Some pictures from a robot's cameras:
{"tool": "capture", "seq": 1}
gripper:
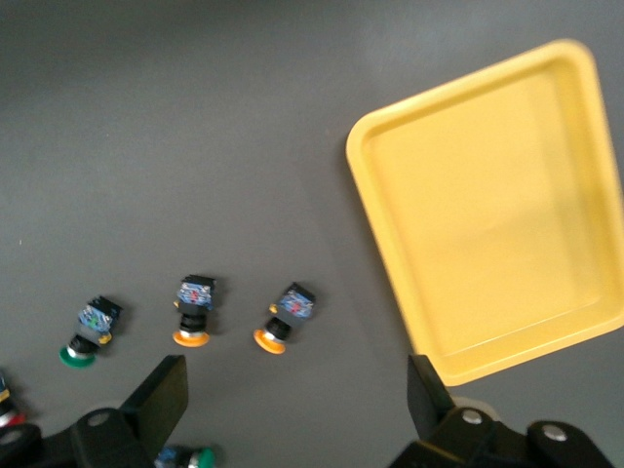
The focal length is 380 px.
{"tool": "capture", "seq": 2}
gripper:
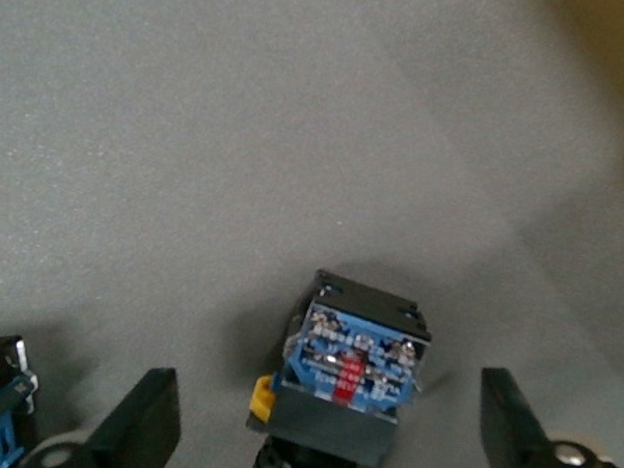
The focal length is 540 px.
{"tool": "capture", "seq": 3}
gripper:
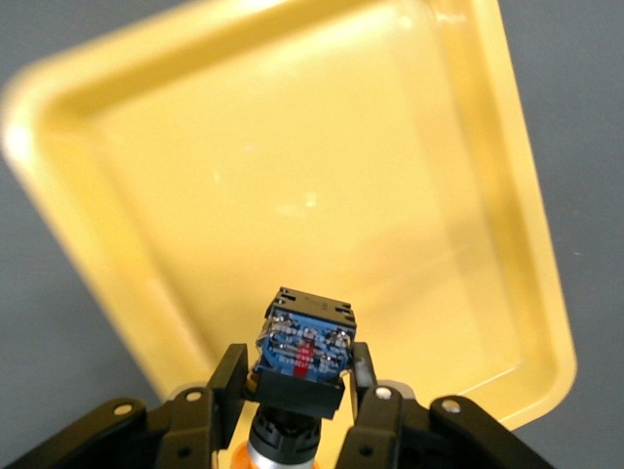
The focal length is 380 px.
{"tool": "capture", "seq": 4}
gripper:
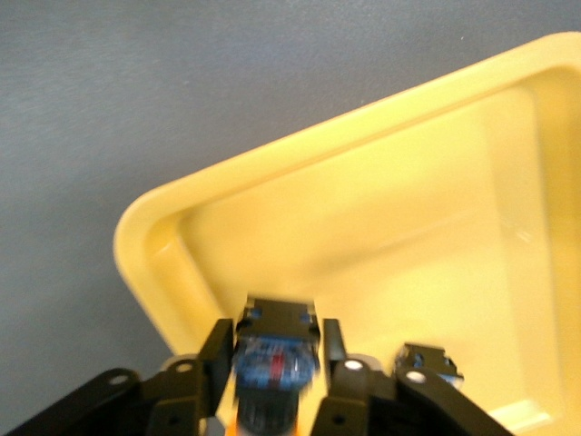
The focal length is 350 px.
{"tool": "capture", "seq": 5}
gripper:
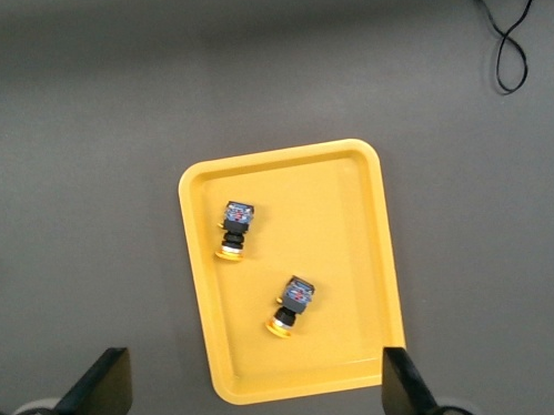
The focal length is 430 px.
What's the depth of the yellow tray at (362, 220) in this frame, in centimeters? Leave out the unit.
59.5
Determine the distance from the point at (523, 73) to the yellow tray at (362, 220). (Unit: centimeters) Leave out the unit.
29.4
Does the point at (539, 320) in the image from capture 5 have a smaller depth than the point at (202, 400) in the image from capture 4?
No.
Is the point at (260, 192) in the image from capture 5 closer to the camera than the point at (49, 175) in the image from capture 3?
No.
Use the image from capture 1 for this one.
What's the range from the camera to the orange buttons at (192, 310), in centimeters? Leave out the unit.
43.2
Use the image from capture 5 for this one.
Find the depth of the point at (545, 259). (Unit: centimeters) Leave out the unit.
59.5
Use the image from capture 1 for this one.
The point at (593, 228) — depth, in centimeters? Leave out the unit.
44.1
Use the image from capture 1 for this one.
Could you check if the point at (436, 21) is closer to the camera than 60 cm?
Yes.
